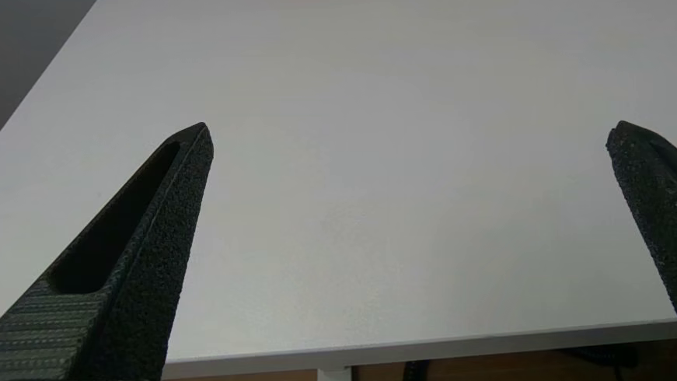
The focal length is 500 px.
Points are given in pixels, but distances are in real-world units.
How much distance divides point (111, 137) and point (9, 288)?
0.11 meters

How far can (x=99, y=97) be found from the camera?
1.225 ft

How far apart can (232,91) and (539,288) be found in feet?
0.78

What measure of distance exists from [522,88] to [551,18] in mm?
85

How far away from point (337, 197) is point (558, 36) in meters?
0.20

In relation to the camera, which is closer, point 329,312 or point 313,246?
point 329,312

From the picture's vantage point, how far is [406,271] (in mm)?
239

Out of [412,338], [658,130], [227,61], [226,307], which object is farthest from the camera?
[227,61]

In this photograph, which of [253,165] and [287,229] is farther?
[253,165]

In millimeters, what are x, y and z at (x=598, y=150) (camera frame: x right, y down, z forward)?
(143, -22, 264)

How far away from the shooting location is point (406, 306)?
0.747ft

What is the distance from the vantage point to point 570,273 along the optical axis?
0.731 ft

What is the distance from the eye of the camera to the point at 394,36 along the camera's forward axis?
0.36 m

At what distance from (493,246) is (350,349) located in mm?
82

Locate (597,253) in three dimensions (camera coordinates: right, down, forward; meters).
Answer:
(0.120, 0.030, 0.227)

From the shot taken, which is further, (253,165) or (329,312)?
(253,165)

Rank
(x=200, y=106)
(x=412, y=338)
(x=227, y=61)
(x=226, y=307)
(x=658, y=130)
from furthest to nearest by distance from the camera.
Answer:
(x=227, y=61) > (x=200, y=106) > (x=658, y=130) > (x=226, y=307) > (x=412, y=338)

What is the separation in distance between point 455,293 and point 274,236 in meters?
0.10

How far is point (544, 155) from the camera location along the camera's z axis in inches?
10.57

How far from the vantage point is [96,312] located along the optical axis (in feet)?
0.24

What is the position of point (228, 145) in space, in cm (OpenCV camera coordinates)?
(-6.8, -2.8, 31.7)

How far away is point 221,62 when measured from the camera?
0.38 meters

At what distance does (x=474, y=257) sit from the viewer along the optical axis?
0.24m
